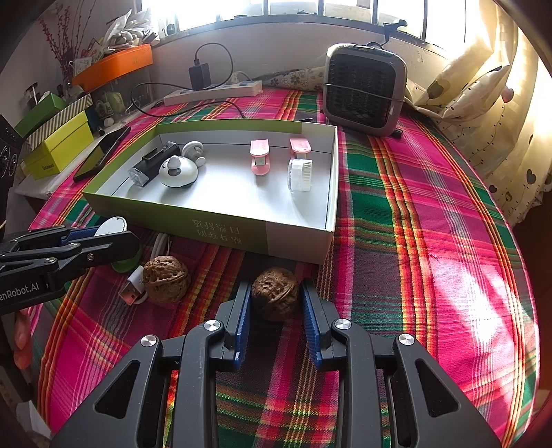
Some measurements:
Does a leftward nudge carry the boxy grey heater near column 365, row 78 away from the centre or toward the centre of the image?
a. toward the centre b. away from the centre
a
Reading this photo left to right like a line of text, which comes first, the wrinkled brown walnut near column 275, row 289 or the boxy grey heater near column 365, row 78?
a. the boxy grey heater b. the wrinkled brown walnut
b
